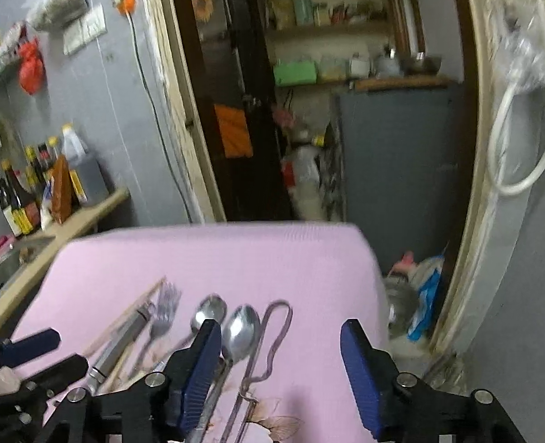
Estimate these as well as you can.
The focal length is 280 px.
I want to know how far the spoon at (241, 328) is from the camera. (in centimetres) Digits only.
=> 22.8
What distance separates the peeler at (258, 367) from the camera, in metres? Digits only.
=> 0.199
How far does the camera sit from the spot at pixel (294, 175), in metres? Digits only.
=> 1.532
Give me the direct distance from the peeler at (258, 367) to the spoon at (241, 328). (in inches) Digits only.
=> 1.6
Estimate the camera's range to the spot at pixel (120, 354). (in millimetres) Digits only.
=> 233
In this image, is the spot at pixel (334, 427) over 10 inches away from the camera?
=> No
